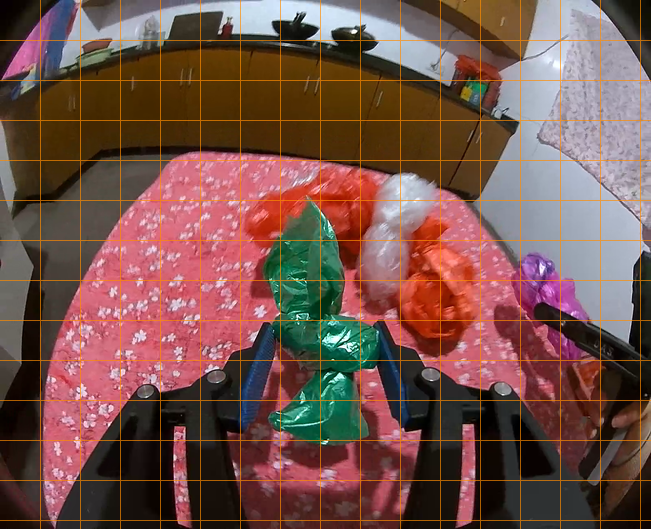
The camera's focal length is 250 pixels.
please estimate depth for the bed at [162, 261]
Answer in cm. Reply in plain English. Its depth is about 18.2 cm.
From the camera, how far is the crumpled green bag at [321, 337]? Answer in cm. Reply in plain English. About 9.8 cm from the camera.
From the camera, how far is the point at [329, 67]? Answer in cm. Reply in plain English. 108.7 cm or so.
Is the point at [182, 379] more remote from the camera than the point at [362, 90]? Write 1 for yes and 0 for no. 0
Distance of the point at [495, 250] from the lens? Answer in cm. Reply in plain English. 33.9 cm or so.
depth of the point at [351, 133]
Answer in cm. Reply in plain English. Roughly 140.6 cm.
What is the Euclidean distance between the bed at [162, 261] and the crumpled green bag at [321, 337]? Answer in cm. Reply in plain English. I'd say 16.5 cm.
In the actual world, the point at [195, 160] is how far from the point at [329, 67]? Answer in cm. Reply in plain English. About 123.3 cm.
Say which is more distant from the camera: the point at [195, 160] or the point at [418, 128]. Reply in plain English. That's the point at [418, 128].
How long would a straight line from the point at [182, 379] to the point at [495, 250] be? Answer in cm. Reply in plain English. Around 43.2 cm.
